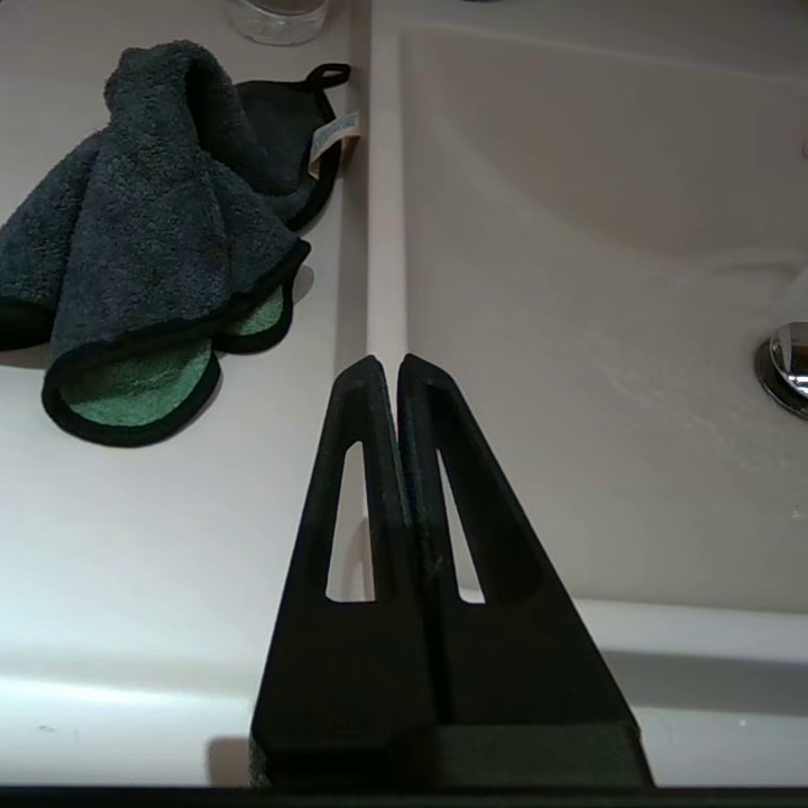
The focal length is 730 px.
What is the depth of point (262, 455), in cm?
31.7
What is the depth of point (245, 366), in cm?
34.3
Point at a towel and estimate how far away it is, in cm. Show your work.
Position in the image: (138, 265)
Endpoints: (73, 150), (290, 310)
Apparent size = √((290 - 73)² + (310 - 150)²) = 270 px
Real size ≈ 11.6 cm
Distance = focal length × real size / apparent size = 730 × 11.6 / 270 = 31.4 cm
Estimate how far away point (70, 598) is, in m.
0.270
